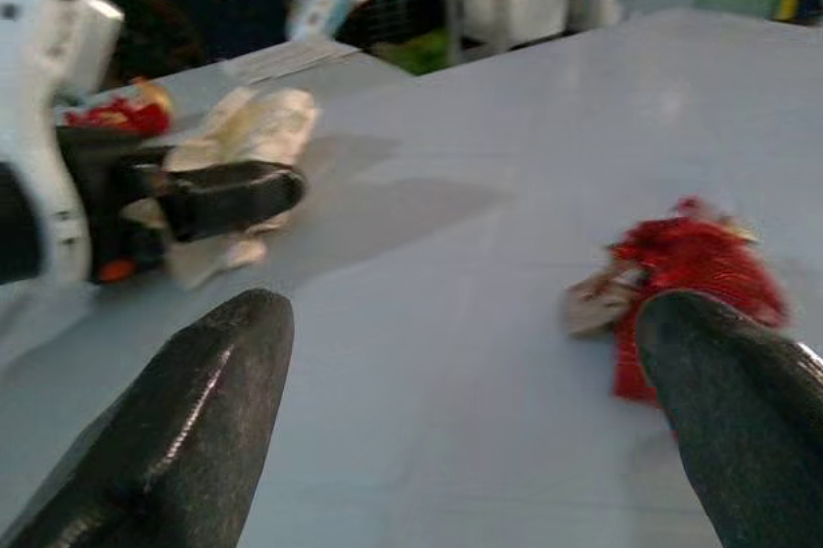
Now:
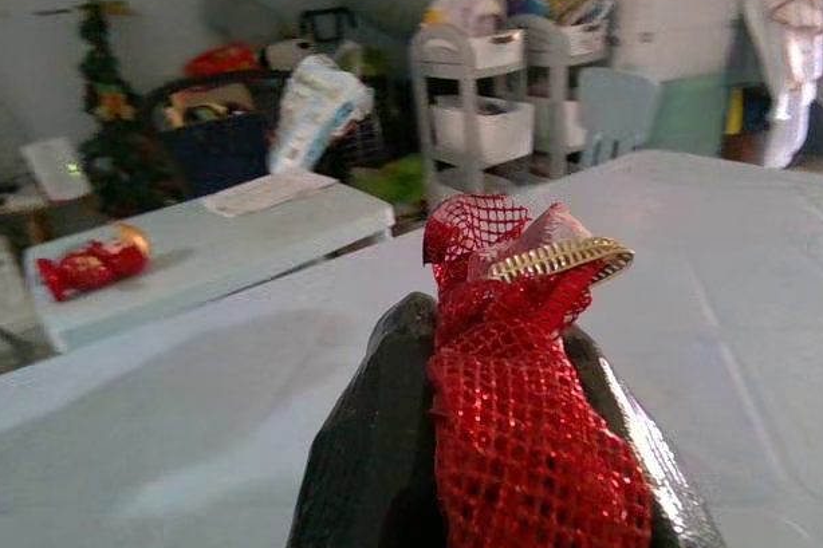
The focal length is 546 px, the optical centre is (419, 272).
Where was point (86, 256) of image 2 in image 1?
[111, 111]
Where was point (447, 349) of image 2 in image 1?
on the gripper
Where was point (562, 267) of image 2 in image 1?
moved
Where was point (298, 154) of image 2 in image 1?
[319, 20]
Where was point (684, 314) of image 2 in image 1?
[692, 137]
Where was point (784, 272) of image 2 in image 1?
[798, 108]
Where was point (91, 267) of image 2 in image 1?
[116, 122]
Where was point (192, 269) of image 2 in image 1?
hidden
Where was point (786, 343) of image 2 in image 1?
[783, 161]
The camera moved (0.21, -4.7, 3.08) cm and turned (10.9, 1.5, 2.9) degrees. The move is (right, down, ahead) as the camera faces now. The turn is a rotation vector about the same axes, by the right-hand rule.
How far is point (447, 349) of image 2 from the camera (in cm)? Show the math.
In image 1: it moves with the camera, so can't triangulate
Estimated depth ~ 6.7 cm
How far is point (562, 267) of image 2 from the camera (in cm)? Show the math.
In image 1: it moved, so can't triangulate
Estimated depth ~ 7.1 cm
